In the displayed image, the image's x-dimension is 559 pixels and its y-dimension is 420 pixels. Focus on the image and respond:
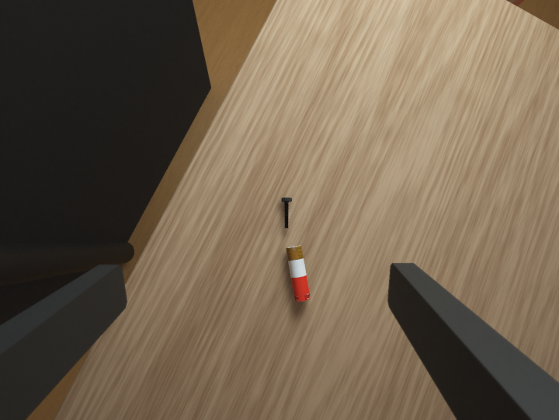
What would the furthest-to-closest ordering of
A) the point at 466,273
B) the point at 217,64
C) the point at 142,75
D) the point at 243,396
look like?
the point at 217,64 → the point at 142,75 → the point at 466,273 → the point at 243,396

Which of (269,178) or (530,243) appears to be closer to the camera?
(269,178)

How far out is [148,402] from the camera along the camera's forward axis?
0.372 meters

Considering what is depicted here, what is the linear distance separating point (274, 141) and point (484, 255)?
349mm

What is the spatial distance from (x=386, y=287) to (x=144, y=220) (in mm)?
1096

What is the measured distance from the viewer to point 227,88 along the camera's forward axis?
1.351 m

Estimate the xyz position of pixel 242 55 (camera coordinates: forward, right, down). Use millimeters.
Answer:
(1374, -168, -703)

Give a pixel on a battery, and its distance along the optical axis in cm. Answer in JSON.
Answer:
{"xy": [298, 273], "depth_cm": 38.9}

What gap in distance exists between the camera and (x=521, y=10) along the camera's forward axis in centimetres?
49.5

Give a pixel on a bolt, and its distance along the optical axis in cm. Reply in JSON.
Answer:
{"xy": [286, 210], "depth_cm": 40.7}

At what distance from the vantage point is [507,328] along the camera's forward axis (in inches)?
17.19

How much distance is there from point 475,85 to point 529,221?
22.5 centimetres

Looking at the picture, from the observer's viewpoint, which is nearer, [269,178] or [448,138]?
[269,178]

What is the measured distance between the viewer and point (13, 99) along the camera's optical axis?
18.89 inches

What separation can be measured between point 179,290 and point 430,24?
1.784 feet

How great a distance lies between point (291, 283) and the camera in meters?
0.407

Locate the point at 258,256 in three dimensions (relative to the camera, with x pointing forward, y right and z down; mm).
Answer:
(406, -29, 62)

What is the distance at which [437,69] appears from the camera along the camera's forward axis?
46.6cm

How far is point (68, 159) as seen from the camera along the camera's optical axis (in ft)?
2.191
